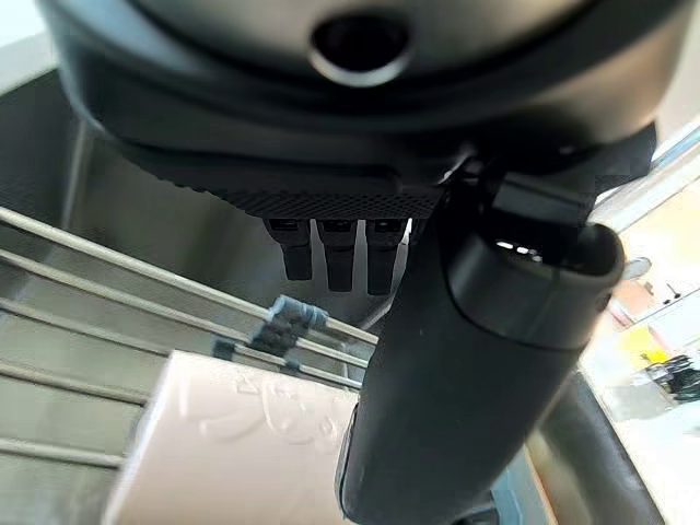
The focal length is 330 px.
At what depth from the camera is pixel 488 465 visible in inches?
2.41

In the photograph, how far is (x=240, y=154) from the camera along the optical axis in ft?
0.180

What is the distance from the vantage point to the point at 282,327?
0.211m

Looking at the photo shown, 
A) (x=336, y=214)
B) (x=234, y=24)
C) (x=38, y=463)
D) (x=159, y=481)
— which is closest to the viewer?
(x=234, y=24)

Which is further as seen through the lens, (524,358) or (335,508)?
(335,508)

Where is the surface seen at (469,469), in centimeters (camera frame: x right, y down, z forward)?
(1.9, 3.5, 6.1)

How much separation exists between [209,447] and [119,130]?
12.7 cm

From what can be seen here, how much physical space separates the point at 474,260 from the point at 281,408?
13.9 cm

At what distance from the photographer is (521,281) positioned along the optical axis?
0.151ft

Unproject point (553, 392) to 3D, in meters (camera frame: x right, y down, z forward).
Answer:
(0.031, 0.019, 0.054)

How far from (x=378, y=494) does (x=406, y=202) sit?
61mm

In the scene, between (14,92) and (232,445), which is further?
(14,92)

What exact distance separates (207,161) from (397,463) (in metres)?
0.064

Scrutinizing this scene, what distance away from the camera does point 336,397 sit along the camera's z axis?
18.1 centimetres

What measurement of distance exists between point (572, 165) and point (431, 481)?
0.199 ft

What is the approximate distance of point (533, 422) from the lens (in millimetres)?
57

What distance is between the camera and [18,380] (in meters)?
0.164

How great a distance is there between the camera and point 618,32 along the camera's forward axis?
4.1cm

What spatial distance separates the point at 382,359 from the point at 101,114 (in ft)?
0.196

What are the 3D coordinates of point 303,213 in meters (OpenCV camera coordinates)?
(-0.016, -0.016, 0.082)

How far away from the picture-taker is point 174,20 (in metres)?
0.040

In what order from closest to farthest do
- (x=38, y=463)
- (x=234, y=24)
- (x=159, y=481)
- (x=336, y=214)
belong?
(x=234, y=24) → (x=336, y=214) → (x=159, y=481) → (x=38, y=463)
